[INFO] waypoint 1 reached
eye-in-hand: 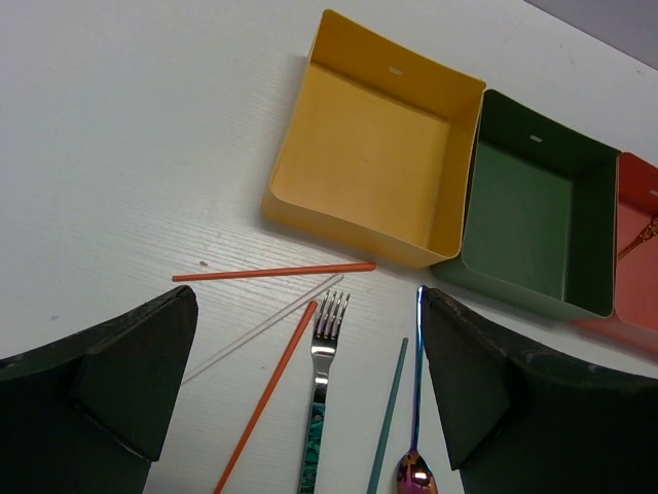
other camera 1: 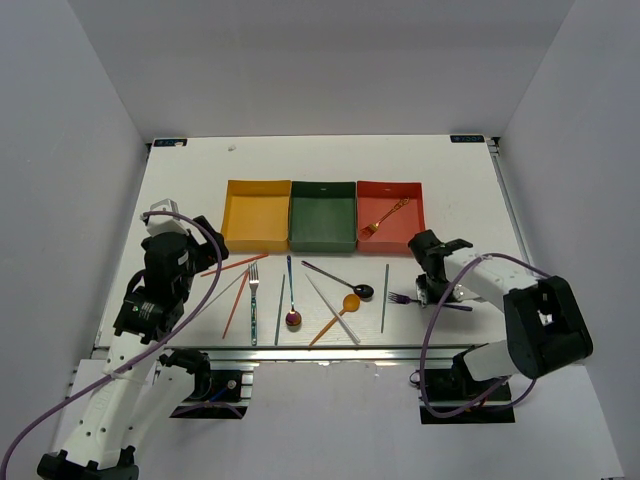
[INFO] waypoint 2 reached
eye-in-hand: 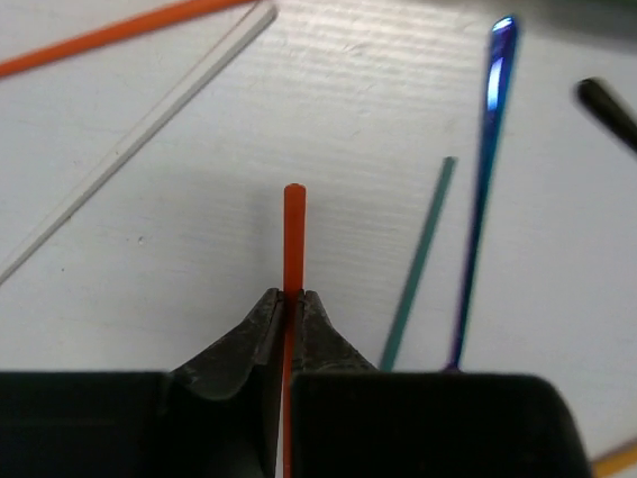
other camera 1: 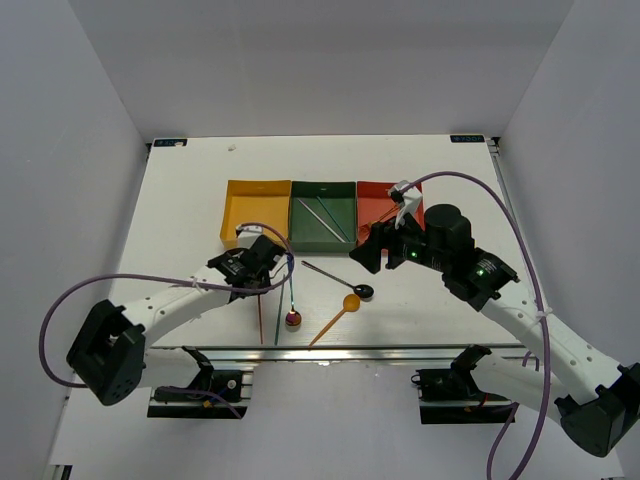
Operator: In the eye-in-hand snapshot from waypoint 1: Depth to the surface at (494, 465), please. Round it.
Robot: about 8 centimeters
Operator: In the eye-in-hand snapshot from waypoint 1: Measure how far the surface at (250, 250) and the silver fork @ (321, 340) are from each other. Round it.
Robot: about 10 centimeters
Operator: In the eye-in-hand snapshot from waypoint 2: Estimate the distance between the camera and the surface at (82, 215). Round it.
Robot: about 19 centimeters
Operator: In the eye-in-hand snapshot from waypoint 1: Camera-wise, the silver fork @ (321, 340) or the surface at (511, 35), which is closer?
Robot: the silver fork @ (321, 340)
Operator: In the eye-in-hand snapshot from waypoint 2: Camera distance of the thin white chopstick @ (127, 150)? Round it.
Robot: about 18 centimeters
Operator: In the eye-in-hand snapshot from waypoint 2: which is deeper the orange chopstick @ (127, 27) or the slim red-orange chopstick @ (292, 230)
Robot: the orange chopstick
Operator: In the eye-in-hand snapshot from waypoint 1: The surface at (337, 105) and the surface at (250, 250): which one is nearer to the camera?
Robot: the surface at (250, 250)
